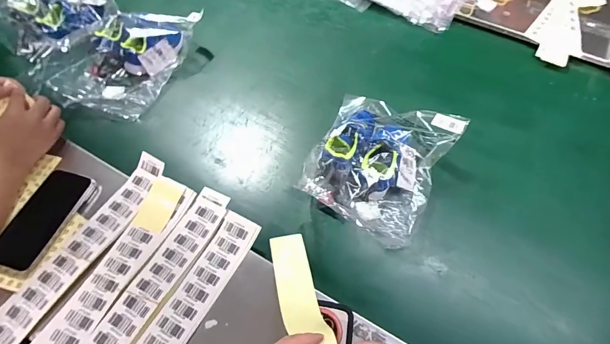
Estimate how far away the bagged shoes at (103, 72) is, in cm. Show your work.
Opposite edges: (57, 103), (202, 11)
Physical size: about 36.5 cm
Size in the image = sqrt((202 - 57)^2 + (103 - 11)^2) = 172 px
Focal length: about 330 px
Depth = focal length * physical size / size in the image = 330 * 36.5 / 172 = 70.0 cm
